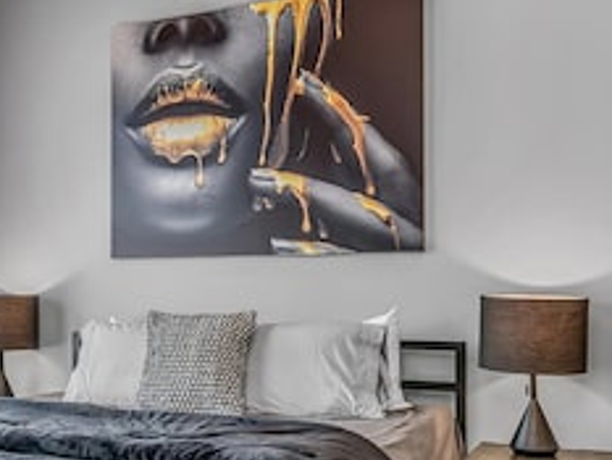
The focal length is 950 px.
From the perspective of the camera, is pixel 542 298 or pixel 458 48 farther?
pixel 458 48

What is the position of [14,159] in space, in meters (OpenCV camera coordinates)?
(-1.47, -0.36, 4.73)

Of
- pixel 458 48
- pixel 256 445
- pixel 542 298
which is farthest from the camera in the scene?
pixel 458 48

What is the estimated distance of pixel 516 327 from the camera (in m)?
3.31

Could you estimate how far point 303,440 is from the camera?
2.54 meters

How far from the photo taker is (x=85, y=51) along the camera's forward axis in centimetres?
463

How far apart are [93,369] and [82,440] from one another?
1.37 m

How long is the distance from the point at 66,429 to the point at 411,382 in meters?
1.65

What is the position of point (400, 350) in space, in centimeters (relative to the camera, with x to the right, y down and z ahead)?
(36, 48, 382)

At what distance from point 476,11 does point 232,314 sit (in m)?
1.50

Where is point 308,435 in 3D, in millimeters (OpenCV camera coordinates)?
(5, 567, 2616)

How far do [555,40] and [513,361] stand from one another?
1.27m

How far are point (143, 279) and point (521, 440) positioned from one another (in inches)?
73.8

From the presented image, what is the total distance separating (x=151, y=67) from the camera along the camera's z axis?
4425 millimetres

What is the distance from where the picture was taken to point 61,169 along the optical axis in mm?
4626

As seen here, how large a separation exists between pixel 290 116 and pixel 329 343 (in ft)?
3.48

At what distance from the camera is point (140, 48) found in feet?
14.6

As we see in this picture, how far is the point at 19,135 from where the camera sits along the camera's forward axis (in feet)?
15.5

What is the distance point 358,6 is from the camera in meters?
4.06

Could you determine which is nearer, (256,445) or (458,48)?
(256,445)

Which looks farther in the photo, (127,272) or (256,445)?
(127,272)

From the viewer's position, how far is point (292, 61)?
4151mm

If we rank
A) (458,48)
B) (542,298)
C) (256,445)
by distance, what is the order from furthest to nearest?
1. (458,48)
2. (542,298)
3. (256,445)
